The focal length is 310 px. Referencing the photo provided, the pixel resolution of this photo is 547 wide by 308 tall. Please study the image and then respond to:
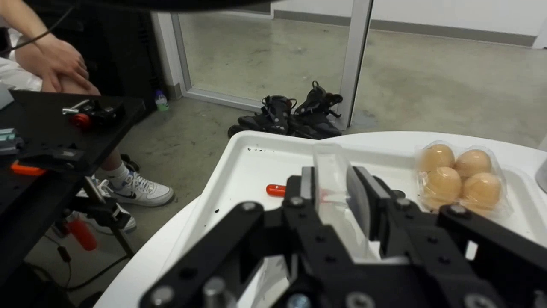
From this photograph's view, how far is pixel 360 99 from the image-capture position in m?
2.076

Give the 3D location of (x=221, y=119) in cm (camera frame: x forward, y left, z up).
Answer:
(184.9, 30.6, 20.6)

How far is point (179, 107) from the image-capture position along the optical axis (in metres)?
1.944

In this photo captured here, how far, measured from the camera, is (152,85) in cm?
185.1

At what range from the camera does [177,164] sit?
61.03 inches

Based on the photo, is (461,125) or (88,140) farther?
(461,125)

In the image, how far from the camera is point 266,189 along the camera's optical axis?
0.475 m

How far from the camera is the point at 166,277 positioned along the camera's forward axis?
0.086 m

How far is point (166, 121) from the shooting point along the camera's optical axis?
1833 millimetres

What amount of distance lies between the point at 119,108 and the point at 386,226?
0.454 meters

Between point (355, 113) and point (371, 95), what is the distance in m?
0.254

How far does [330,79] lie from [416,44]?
1087 mm

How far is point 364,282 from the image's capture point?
0.078 metres

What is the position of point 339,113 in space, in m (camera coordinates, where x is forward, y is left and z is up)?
(1.817, -0.388, 0.235)

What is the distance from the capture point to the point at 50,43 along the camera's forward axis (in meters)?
0.888

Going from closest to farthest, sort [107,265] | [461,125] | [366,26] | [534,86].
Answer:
[107,265]
[366,26]
[461,125]
[534,86]

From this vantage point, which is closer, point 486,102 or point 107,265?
point 107,265

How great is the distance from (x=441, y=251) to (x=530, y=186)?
1.479ft

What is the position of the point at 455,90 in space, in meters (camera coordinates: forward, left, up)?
(2.146, -1.251, 0.438)

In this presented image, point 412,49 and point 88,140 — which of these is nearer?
point 88,140

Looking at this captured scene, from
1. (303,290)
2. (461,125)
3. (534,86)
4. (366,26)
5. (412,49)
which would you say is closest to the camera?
(303,290)

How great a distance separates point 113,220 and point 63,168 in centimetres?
10.4

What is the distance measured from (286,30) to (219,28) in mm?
639
